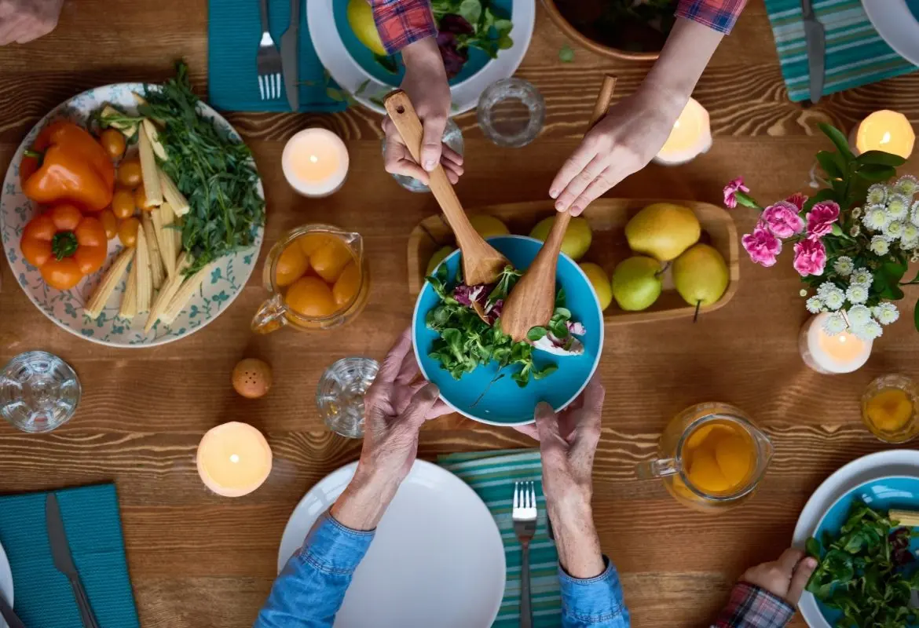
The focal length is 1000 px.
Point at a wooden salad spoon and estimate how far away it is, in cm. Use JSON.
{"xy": [546, 261], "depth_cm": 94.4}
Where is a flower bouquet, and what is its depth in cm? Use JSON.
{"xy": [843, 236], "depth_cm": 94.2}
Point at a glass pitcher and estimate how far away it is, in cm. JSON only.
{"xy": [710, 458], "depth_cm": 111.7}
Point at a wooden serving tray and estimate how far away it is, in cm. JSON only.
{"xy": [598, 250], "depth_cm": 113.1}
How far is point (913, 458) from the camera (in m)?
1.126
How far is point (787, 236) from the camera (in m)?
0.951
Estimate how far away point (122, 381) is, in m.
1.157
